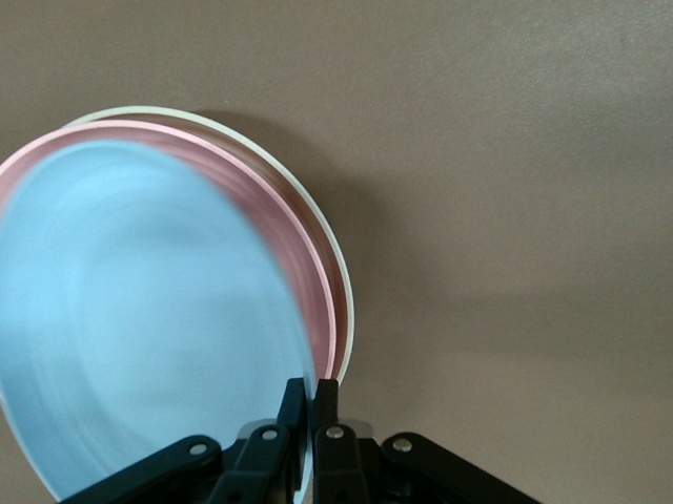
Question: Based on this photo, what's the distance between the beige plate @ (333,275) and point (302,266) in millimetres? No need to be exact.
Answer: 21 millimetres

Question: At what distance from the camera does the beige plate @ (333,275) appear in millimetres? No need to be exact.
Answer: 193 millimetres

Question: what is distance of point (5,298) to the camera
Give it in millimetres. No need to be exact.
Answer: 196 millimetres

Question: Find the distance between point (2,383) and the camera. Give it in millimetres. No need to be exact.
Answer: 204 millimetres

Question: Which is further off, point (198,405) or point (302,266)?
Answer: point (198,405)

Question: Camera-to-point (219,373) range in millimetres? No need to be exact.
Answer: 203 millimetres

Question: How far away does point (213,375) sit from the point where this was shot in millimetres? No need to be exact.
Answer: 204 millimetres

Question: Quick one: depth of point (55,320) in millimetres? No need to be exact.
Answer: 206 millimetres

